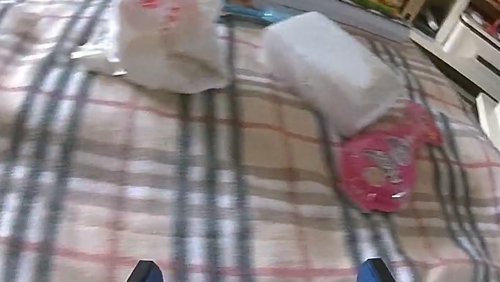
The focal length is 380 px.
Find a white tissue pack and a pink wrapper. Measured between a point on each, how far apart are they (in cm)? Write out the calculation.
White tissue pack: at (330, 69), depth ≈ 20.1 cm
Pink wrapper: at (379, 163), depth ≈ 19.1 cm
Difference across the image ≈ 5.8 cm
Depth difference = 20.1 − 19.1 = 1.0 cm
Total distance = √(difference across the image² + depth difference²) = √(5.8² + 1.0²) = 5.9 cm
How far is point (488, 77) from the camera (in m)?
1.43
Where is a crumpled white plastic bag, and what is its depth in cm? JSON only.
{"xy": [172, 20], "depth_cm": 16.5}
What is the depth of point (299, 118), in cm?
21.0
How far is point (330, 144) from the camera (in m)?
0.20
